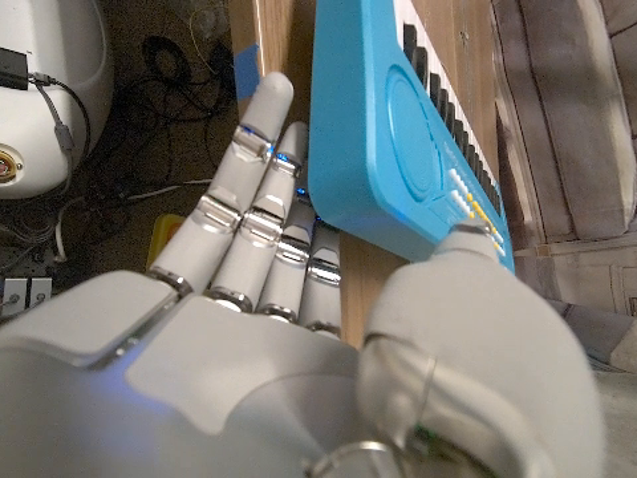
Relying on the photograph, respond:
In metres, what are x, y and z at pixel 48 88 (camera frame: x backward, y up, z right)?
(-0.516, 0.234, -0.454)

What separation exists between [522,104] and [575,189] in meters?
0.219

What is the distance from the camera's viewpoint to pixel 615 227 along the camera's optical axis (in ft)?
1.940

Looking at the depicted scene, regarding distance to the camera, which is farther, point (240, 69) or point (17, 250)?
point (17, 250)

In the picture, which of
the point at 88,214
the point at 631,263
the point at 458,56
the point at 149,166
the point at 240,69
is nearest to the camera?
the point at 240,69

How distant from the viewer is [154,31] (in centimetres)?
97.3

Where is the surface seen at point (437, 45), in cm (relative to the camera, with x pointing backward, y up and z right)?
(-39.4, 23.6, 15.8)

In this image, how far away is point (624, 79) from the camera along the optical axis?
0.573m

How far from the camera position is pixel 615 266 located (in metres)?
0.573

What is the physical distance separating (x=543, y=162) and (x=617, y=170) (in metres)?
0.129

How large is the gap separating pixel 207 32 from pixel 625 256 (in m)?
1.256

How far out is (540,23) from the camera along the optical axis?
0.648 meters

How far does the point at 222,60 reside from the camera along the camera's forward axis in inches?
41.00

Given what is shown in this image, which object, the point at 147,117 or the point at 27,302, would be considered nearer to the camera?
the point at 27,302

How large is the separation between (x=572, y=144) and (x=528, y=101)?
5.17 inches

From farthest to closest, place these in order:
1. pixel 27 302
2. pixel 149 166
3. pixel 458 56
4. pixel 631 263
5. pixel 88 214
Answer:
pixel 149 166 > pixel 88 214 > pixel 27 302 > pixel 631 263 > pixel 458 56

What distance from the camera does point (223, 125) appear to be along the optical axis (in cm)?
111.5

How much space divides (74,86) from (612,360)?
110.4 cm

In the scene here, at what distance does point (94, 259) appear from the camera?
83.4 centimetres

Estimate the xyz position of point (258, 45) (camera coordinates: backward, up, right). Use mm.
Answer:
(-166, 98, -33)

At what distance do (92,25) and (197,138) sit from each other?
1.551 ft

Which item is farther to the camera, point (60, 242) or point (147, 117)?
point (147, 117)

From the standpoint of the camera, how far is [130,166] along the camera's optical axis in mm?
917
